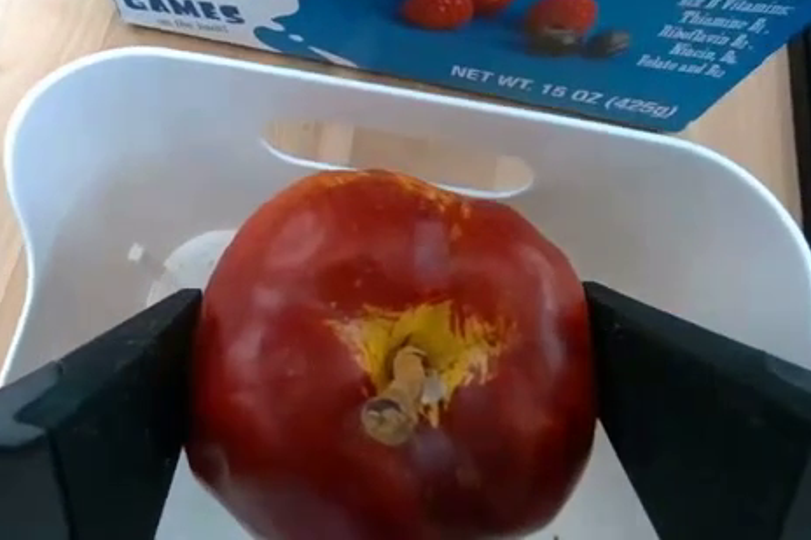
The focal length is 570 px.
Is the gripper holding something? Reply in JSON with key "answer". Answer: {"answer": "yes"}
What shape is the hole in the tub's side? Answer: The hole is a long, rounded slot.
Please identify which of the white square tub at column 76, row 138 and the glossy red apple at column 390, row 339 is closest to the gripper fingertips. Return JSON. Answer: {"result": "glossy red apple"}
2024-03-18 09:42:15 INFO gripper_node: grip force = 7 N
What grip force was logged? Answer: The logged grip force was 7 N.
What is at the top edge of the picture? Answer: A blue and white food box
